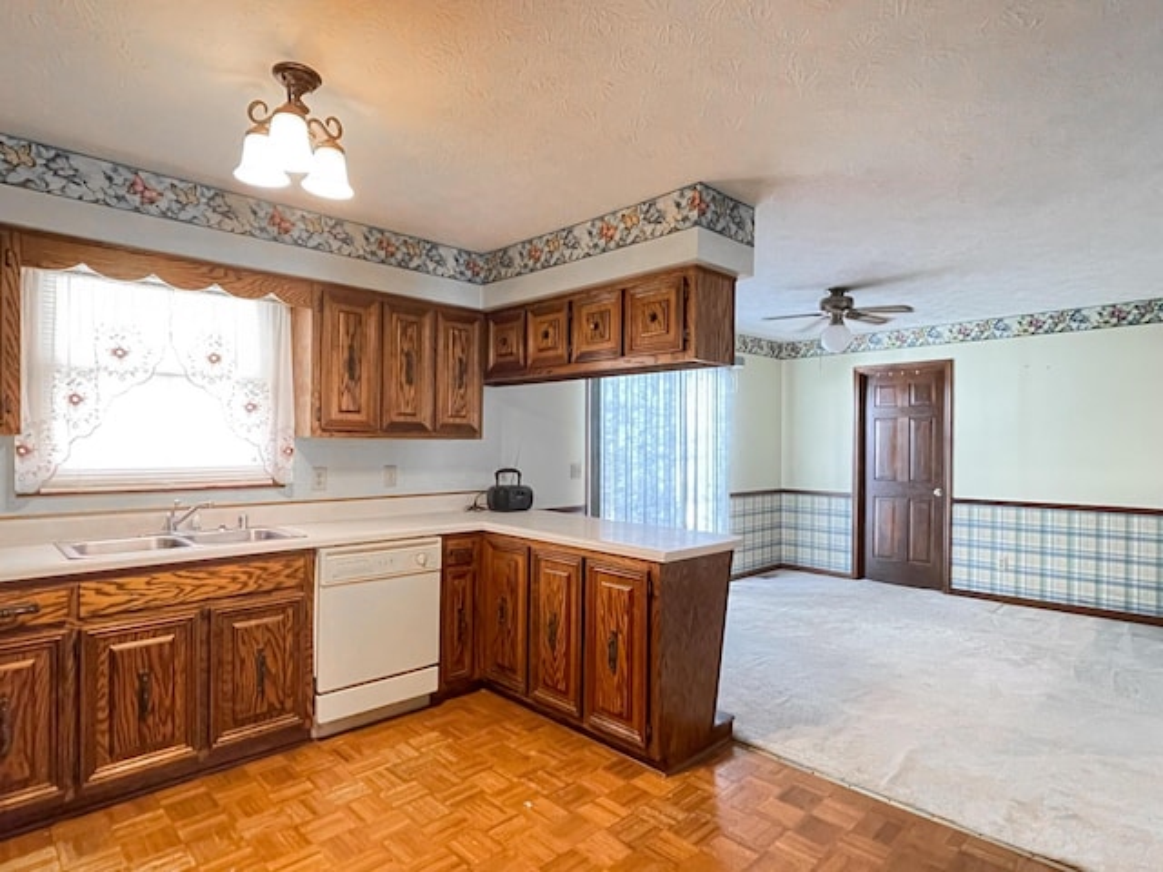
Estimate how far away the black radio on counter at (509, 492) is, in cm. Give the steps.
Opposite edges: (486, 492), (533, 492)
Physical size ~ 27.9 cm
Apparent size = 533 - 486 = 47 px
Focal length ~ 660 px
Depth = focal length * physical size / apparent size = 660 * 27.9 / 47 = 391.8 cm
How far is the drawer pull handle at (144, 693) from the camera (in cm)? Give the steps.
Opposite edges: (144, 670), (144, 721)
Physical size ~ 18.3 cm
Apparent size = 721 - 670 = 51 px
Depth = focal length * physical size / apparent size = 660 * 18.3 / 51 = 236.8 cm
